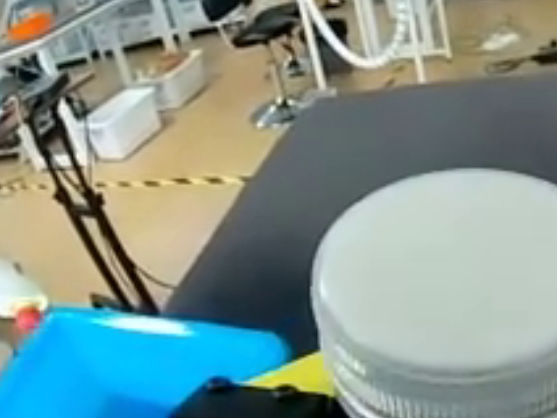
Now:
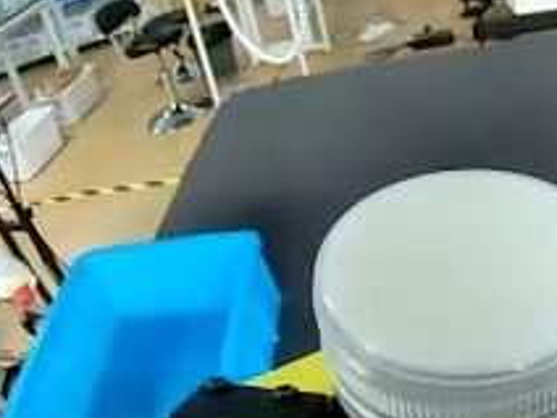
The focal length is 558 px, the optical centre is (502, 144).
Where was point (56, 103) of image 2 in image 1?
[158, 86]
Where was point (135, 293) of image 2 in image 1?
[123, 370]
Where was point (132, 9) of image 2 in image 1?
out of view
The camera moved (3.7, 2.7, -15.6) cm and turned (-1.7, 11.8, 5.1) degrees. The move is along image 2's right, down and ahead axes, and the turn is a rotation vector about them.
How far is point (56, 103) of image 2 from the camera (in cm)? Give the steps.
Match in image 1: (158, 86)
Lens distortion: too large to triangulate
Depth by eye ≈ 234.1 cm
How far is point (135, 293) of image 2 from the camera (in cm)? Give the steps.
Match in image 1: (123, 370)
Lens distortion: too large to triangulate
Depth by eye ≈ 35.6 cm
